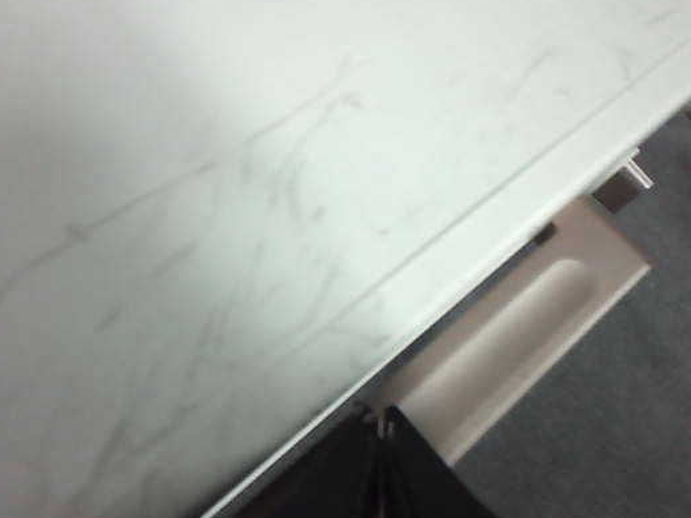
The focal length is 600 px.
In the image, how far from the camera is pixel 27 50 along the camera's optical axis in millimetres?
136

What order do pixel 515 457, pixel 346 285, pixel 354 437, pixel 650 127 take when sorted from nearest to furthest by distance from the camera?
pixel 354 437 < pixel 346 285 < pixel 650 127 < pixel 515 457

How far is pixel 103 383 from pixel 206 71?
0.232ft

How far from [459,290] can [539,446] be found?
0.755 ft

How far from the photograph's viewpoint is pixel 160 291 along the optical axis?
0.395 feet

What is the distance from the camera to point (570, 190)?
0.144 metres

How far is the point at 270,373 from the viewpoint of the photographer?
118 millimetres

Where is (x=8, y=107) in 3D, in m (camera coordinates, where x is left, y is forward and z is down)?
(0.069, 0.130, -0.031)

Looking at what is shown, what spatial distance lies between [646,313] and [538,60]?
26.4cm

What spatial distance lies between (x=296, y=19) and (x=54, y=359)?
0.303ft

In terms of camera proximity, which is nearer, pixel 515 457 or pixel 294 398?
pixel 294 398

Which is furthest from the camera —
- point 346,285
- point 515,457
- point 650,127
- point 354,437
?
point 515,457

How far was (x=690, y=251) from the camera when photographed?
0.384 meters

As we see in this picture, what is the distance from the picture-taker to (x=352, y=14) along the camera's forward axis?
150mm

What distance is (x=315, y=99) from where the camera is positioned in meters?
0.140

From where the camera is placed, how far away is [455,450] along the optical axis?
0.424ft

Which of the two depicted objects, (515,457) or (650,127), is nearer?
(650,127)

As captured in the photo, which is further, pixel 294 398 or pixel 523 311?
pixel 523 311

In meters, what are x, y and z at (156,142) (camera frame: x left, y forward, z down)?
(0.040, 0.132, -0.024)

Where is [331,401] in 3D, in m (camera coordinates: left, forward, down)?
(0.003, 0.118, 0.028)

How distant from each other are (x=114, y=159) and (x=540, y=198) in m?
0.094

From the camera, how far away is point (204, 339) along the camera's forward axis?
0.118m

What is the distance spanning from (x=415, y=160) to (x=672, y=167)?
1.124ft
